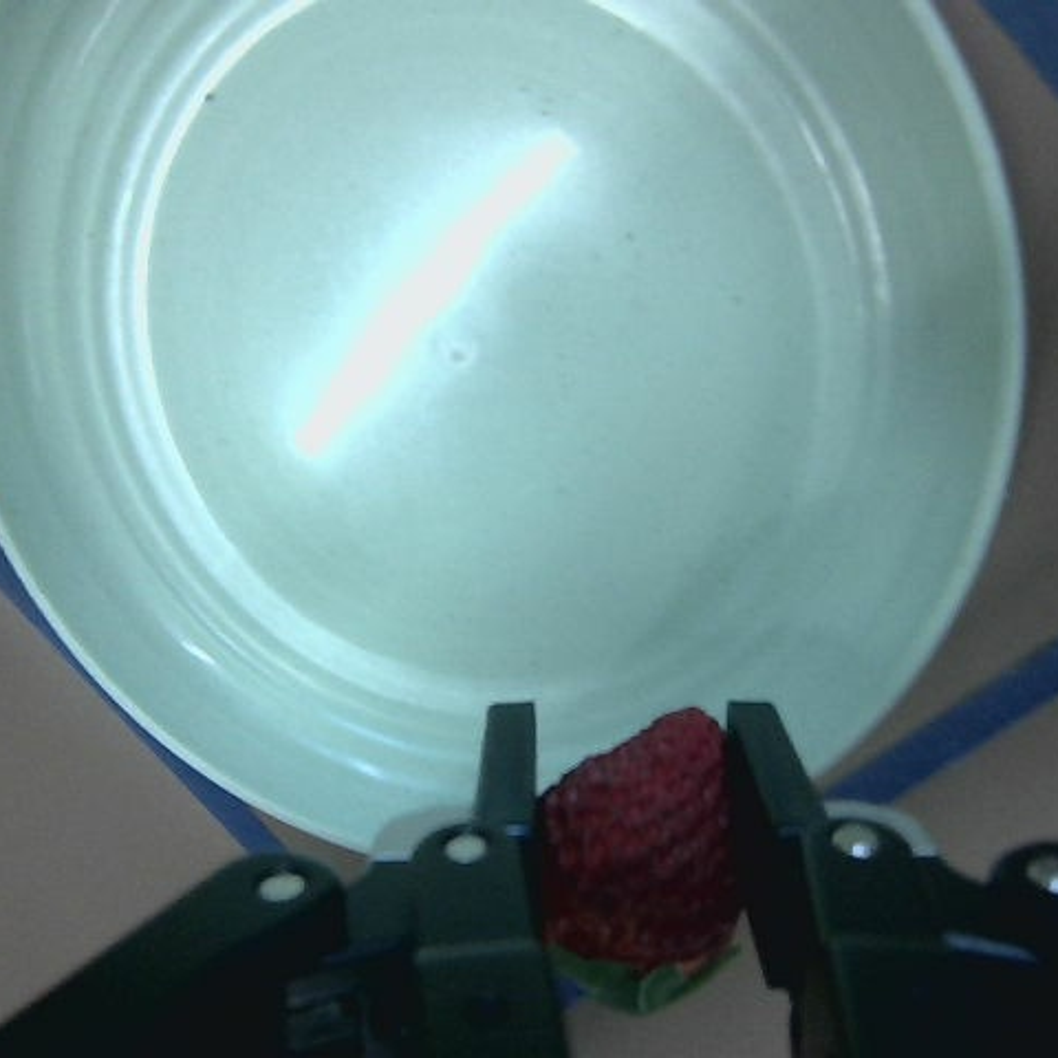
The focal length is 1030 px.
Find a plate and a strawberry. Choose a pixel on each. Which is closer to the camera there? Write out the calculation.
Plate: pixel (422, 362), depth ≈ 20.1 cm
Strawberry: pixel (638, 865), depth ≈ 11.0 cm
Comparison: 11.0 < 20.1
Closer: strawberry
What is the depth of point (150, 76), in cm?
19.3
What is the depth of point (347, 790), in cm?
21.7
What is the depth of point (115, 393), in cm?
21.4
